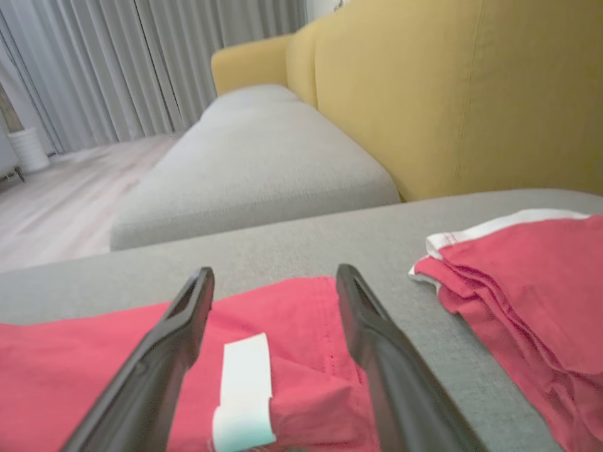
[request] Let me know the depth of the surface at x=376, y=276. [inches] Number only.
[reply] 9.9
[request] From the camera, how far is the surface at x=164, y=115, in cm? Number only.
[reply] 331.9
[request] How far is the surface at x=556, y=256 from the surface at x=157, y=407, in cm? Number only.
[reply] 23.4
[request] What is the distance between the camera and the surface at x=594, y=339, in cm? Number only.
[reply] 14.8
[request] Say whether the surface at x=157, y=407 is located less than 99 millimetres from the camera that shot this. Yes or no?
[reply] yes
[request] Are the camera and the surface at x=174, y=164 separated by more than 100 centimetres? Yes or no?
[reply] no
